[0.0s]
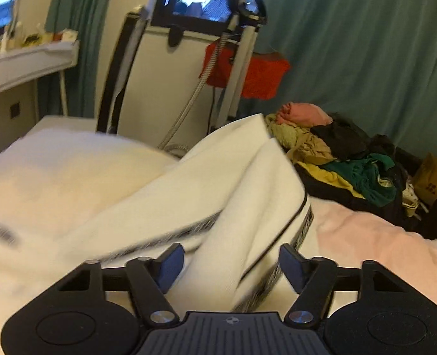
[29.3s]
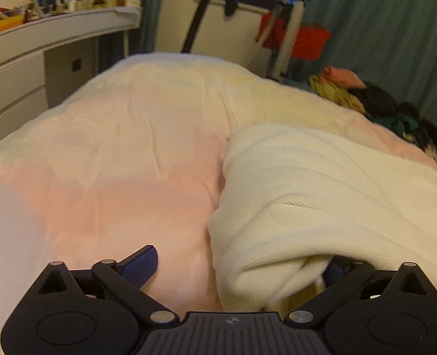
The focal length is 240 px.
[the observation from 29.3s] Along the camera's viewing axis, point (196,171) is 0.244 m out.
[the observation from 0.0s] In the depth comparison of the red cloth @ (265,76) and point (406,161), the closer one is the red cloth @ (265,76).
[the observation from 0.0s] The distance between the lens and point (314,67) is 1.190 m.
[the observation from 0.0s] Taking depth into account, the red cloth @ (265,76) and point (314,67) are 0.476 m apart.
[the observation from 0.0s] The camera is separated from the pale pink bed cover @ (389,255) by 0.316 m.
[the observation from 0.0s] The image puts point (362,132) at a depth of 1.077 m.
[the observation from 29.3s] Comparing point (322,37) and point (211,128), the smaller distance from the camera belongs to point (211,128).
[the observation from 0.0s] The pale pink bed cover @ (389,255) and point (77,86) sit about 1.924 m from each other.
